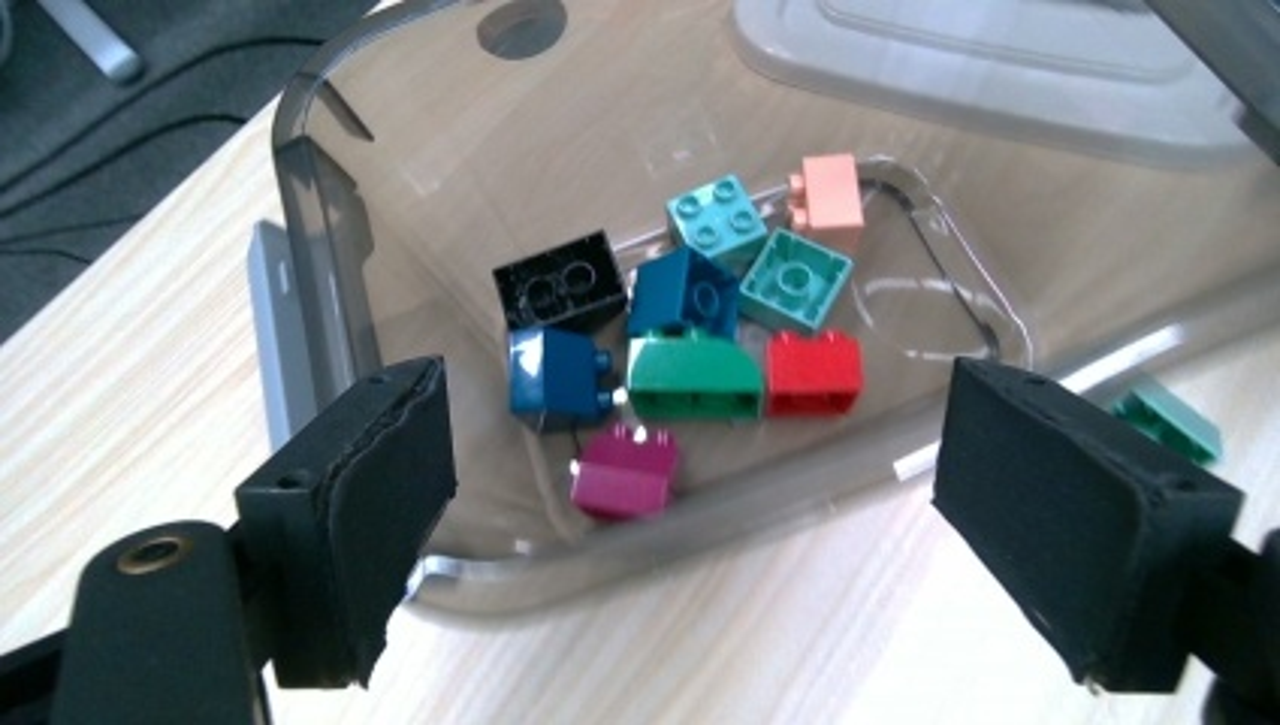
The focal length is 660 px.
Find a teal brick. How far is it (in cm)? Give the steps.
Pixel: (798, 276)
Endpoints: (772, 328), (814, 244)
Size in pixels = sqrt((814 - 772)^2 + (328 - 244)^2) = 94 px
Actual size: about 3.6 cm
Depth = focal length * actual size / size in pixels = 660 * 3.6 / 94 = 25.3 cm
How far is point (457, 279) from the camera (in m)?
0.251
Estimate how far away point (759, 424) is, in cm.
25.6
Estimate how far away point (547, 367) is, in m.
0.237
